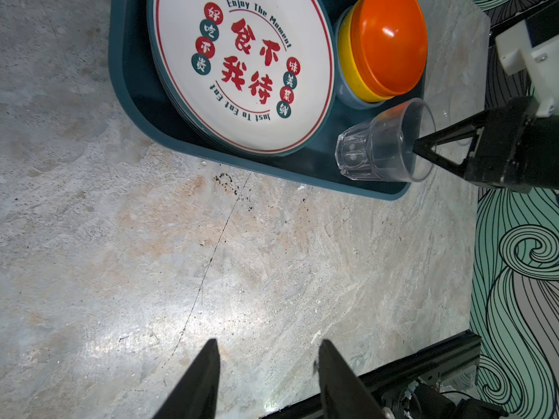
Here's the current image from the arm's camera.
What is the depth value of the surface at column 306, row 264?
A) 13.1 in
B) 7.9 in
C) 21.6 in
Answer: A
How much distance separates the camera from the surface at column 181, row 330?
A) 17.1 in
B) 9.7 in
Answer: B
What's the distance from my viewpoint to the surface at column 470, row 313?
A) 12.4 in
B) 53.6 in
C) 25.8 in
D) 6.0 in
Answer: C
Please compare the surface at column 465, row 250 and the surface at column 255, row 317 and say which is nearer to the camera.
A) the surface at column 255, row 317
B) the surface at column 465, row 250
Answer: A
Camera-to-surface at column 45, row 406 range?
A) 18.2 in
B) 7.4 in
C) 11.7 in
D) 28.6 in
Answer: B
